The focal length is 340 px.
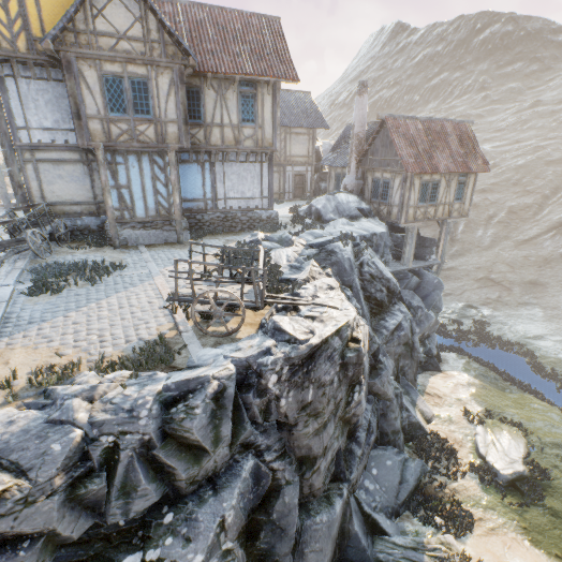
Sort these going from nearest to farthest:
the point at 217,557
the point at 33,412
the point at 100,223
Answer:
the point at 33,412 → the point at 217,557 → the point at 100,223

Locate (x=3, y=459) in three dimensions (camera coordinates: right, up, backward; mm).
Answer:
(-3754, -2428, -4689)

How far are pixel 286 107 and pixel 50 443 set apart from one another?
29.3 m

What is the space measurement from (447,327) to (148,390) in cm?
2868

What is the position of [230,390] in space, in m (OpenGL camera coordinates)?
(-0.94, -2.04, -6.30)

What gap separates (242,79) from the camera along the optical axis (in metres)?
15.9

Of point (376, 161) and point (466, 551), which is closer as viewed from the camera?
point (466, 551)

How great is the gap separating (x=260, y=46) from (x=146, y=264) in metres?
11.6

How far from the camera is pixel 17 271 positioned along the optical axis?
1154 cm

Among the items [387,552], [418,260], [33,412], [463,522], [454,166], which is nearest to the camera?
[33,412]

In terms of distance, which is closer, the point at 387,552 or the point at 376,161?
the point at 387,552

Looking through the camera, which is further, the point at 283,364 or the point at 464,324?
the point at 464,324

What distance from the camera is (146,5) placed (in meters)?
12.9

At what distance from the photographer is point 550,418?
17105 mm

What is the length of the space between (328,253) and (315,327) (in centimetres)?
725

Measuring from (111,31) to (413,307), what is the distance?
58.8 feet

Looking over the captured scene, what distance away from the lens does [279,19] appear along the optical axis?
1751cm

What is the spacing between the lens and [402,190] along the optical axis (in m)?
20.4

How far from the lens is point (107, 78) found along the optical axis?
13212mm

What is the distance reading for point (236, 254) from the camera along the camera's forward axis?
13837 mm

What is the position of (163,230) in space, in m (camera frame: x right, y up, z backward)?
(-5.28, 2.27, -15.77)

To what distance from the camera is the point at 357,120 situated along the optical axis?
73.5ft

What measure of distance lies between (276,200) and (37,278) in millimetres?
20374
